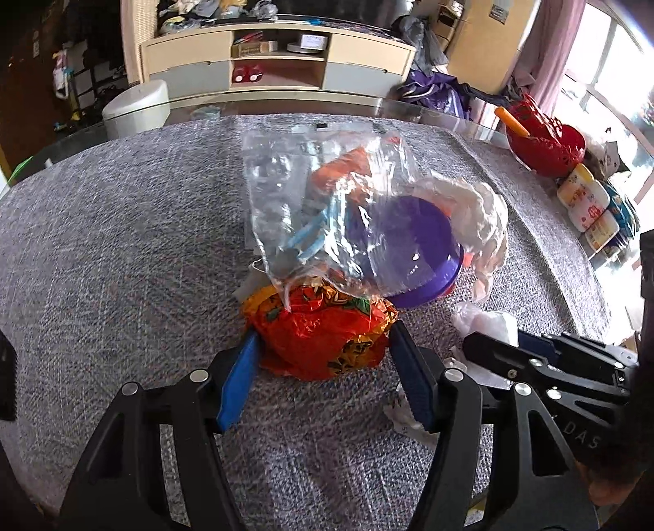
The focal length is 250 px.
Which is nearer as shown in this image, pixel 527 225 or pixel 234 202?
pixel 234 202

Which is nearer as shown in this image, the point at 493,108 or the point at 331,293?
the point at 331,293

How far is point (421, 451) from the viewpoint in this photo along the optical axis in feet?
0.33

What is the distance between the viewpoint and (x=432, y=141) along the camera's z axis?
0.30 m

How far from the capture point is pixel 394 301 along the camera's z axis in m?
0.13

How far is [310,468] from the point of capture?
0.09 metres

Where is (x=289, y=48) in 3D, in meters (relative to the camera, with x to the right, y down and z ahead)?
(-0.212, -1.190, 1.004)

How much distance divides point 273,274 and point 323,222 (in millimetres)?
30

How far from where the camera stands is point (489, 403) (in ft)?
0.20

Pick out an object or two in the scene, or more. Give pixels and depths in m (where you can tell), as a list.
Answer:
- purple bowl (413, 249): 0.116 m
- cabinet (278, 57): 0.982 m
- clear plastic bag (323, 204)
- white stool (137, 106)
- red basket (544, 139)

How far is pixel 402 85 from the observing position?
1.19 meters

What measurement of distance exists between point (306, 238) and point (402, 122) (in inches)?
12.20

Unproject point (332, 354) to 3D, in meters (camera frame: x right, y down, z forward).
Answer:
(0.002, 0.038, 0.101)

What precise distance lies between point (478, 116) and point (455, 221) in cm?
171.3

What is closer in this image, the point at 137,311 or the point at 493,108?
the point at 137,311

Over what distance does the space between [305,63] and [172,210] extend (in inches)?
60.02

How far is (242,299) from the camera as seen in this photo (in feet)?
0.44

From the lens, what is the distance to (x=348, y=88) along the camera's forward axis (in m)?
1.17
